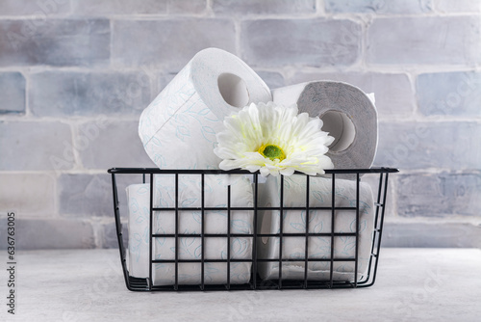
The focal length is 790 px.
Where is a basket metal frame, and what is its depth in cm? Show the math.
Position in the image: (255, 234)
Opposite edges: (116, 231), (379, 234)
Size in the image = √((379 − 116)² + (234 − 231)²) = 263 px
Real size ≈ 23.3 cm
Distance = focal length × real size ÷ size in the image = 790 × 23.3 ÷ 263 = 70.0 cm
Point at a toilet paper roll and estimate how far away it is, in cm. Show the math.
Position in the image: (198, 109)
Opposite edges: (152, 160), (242, 62)
Size in the image = √((242 − 152)² + (160 − 62)²) = 133 px
Real size ≈ 11.6 cm
Distance = focal length × real size ÷ size in the image = 790 × 11.6 ÷ 133 = 68.9 cm
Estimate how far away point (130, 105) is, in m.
0.989
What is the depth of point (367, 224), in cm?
67.6
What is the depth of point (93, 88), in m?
0.987
